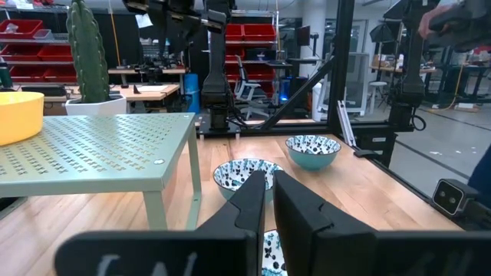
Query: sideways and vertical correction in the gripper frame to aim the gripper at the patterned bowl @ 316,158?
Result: right: 12.5 cm, down: 14.7 cm
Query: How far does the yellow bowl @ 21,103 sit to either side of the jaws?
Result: left: 26.3 cm
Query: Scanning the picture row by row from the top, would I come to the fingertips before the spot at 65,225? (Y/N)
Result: Y
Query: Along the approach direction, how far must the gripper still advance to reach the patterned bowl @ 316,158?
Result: 35.7 cm
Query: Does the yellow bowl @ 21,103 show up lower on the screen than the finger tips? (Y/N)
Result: N
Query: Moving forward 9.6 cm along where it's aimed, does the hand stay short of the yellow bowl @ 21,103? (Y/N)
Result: Y
